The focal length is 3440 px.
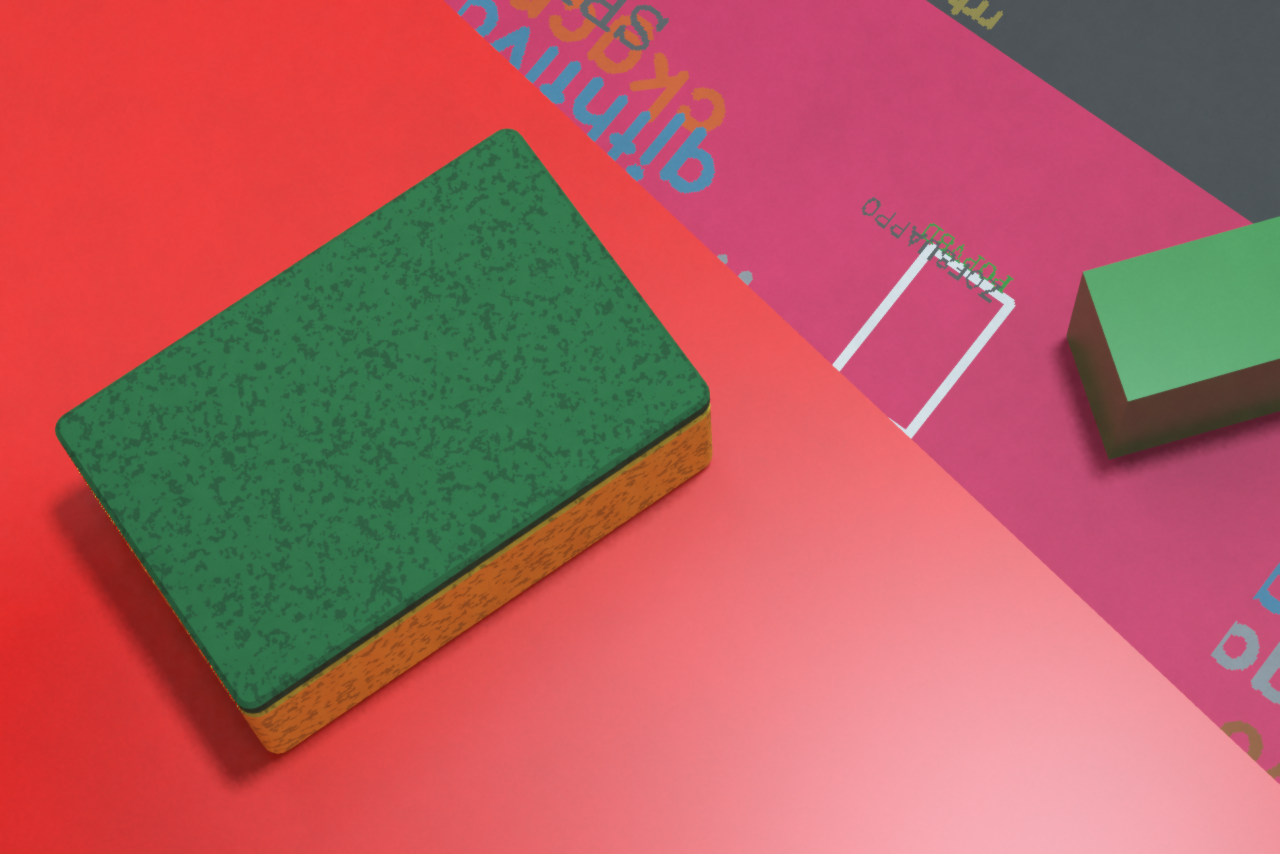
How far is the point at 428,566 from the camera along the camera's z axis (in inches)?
24.64

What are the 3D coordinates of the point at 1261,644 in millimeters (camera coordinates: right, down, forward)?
(119, 42, 659)

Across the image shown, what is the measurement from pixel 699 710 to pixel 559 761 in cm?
2.8

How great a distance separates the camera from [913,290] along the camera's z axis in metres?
0.68

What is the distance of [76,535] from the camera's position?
67.3 cm

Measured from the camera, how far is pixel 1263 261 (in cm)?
64.3

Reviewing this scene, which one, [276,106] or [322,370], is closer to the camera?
[322,370]

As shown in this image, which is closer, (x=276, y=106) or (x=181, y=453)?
(x=181, y=453)

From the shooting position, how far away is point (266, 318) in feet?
2.10

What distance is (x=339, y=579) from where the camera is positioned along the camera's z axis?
0.63 metres

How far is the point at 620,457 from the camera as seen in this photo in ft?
2.07

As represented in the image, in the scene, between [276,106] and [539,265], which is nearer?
[539,265]

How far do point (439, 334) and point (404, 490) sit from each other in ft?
0.10

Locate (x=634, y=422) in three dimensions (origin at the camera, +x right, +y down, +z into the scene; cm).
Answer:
(-0.1, -0.1, 63.3)

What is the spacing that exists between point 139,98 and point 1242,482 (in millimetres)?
235

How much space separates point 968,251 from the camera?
685 millimetres

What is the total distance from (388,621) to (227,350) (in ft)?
0.20

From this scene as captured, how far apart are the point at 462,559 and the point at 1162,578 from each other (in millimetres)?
138

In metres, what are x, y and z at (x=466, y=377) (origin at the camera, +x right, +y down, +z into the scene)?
(-0.032, -0.009, 0.637)

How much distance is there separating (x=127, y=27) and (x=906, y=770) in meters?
0.22

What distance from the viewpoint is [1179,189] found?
687 mm
